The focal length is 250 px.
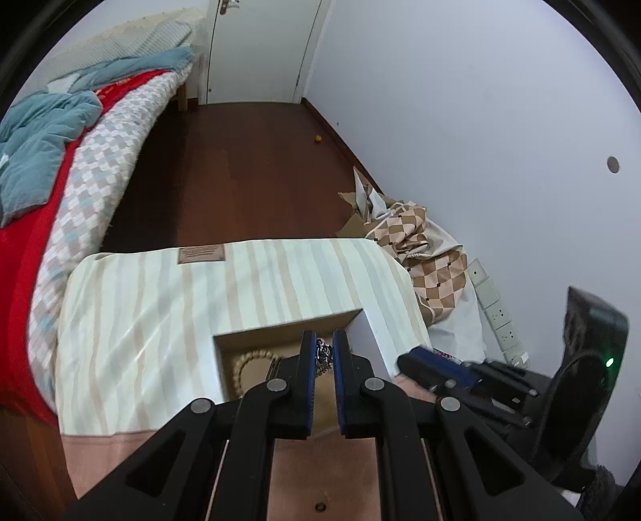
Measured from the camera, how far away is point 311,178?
1272 millimetres

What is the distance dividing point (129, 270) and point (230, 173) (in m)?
1.003

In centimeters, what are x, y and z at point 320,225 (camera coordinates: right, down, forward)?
(-0.9, -20.8, 108.7)

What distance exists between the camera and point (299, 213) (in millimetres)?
1098

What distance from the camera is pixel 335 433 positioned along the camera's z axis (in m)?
0.259

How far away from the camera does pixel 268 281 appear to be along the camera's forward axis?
1.150 ft

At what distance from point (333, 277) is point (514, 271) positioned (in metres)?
0.662

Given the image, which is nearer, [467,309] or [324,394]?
[324,394]

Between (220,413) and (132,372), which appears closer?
(220,413)

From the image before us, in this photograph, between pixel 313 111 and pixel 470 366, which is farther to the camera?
pixel 313 111

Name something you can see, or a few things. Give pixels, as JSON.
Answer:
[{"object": "silver chain", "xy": [323, 355]}]

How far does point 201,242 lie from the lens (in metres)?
0.873

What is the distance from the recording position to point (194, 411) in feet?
0.186

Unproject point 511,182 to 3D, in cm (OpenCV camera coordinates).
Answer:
(60.9, -28.7, 57.7)

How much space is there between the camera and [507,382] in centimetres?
13.2

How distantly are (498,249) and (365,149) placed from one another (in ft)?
3.065

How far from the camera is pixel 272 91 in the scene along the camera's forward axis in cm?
173.6

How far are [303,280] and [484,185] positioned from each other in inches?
29.04
